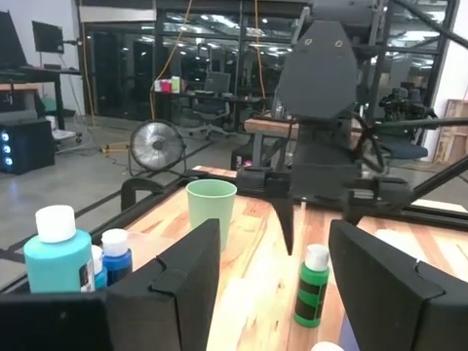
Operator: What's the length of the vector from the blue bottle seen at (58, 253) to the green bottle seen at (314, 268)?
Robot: 260 mm.
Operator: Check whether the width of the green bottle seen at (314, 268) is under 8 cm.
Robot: Yes.
